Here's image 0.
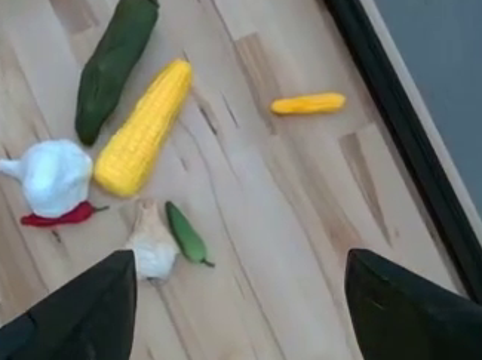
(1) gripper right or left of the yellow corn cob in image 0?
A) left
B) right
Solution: B)
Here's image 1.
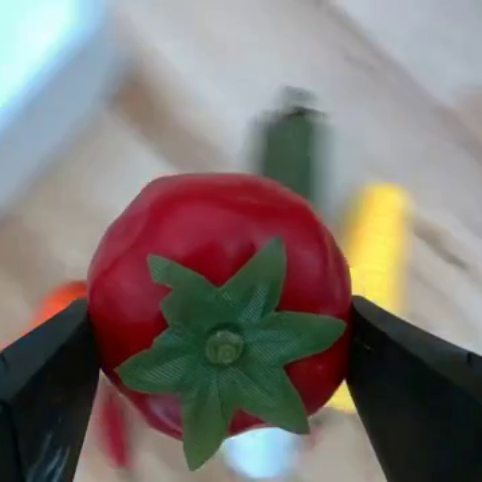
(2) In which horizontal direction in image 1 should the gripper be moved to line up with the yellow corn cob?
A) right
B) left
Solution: A)
